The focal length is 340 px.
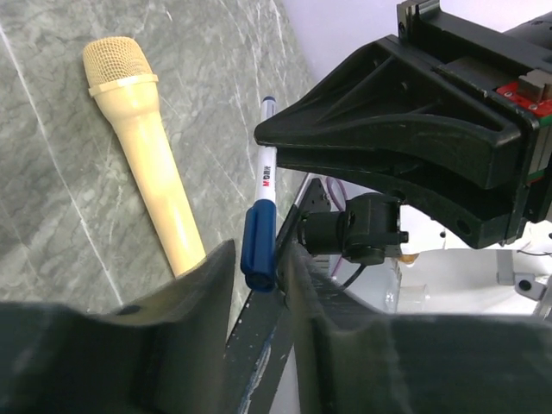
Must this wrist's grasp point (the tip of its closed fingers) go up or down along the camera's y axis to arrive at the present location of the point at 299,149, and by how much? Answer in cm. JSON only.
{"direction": "up", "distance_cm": 5.0}

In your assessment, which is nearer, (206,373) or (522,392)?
(522,392)

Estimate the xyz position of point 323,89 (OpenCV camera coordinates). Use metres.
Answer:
(0.026, -0.065, 0.183)

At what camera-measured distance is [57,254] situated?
0.227 meters

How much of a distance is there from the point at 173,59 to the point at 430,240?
0.340m

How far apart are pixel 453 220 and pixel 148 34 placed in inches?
11.80

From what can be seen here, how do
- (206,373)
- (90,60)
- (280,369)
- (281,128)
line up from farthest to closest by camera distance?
(280,369), (90,60), (281,128), (206,373)

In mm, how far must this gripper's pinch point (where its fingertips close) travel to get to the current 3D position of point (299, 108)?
83

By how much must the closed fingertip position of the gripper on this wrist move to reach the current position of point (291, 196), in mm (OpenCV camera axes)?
(30, -37, 350)

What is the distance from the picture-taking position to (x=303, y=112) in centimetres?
18.1

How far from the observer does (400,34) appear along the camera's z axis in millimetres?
166

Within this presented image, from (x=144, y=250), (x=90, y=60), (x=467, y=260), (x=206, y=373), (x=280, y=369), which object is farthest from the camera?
(x=467, y=260)

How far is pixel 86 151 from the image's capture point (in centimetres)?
25.0

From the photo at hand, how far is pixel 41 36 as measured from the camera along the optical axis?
0.755 feet

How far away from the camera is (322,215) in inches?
19.14

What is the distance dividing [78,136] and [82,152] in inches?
0.45

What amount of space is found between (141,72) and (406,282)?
3.423 feet

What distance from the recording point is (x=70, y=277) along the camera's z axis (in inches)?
9.17

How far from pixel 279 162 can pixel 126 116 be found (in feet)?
0.427

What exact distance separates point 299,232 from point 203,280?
0.396 metres

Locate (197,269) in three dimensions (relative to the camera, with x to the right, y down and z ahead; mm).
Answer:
(-24, 19, 106)

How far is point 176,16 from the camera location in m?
0.336

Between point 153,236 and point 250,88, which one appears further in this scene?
point 250,88

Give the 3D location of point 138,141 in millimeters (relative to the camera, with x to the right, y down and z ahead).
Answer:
(-102, -51, 252)

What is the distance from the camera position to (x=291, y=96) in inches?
20.68

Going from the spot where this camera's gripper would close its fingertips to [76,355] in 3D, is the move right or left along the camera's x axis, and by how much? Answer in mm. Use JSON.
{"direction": "left", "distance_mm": 16}

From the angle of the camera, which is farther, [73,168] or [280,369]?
[280,369]
